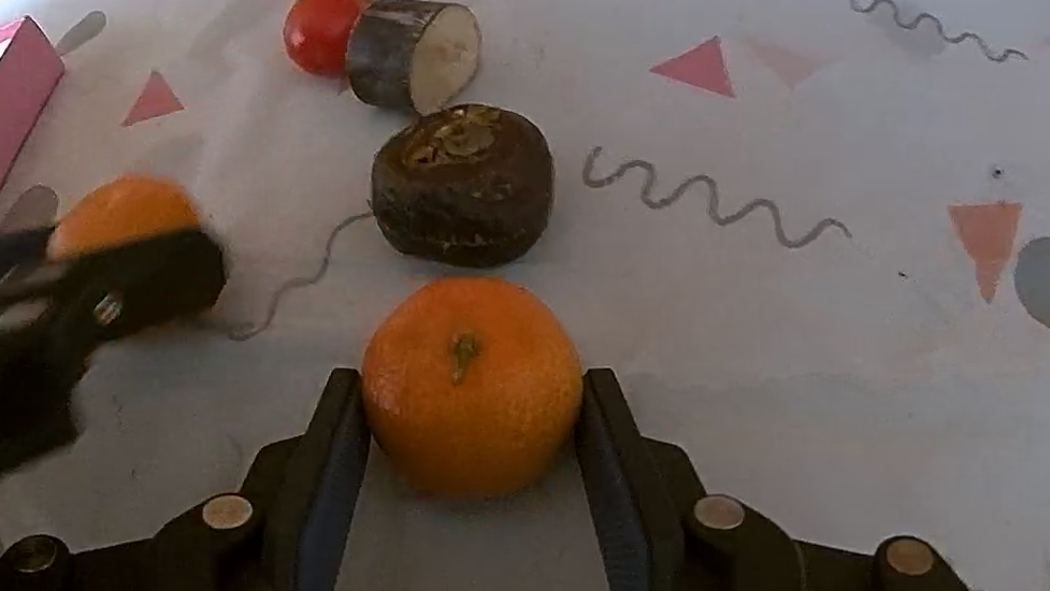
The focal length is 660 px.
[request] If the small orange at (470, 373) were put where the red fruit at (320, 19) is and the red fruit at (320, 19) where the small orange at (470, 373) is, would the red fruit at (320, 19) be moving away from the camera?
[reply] no
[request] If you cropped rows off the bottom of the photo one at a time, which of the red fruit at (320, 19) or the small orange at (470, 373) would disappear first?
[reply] the small orange
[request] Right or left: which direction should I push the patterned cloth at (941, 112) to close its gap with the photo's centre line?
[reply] left
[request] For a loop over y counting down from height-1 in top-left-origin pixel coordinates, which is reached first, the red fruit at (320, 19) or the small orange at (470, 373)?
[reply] the small orange
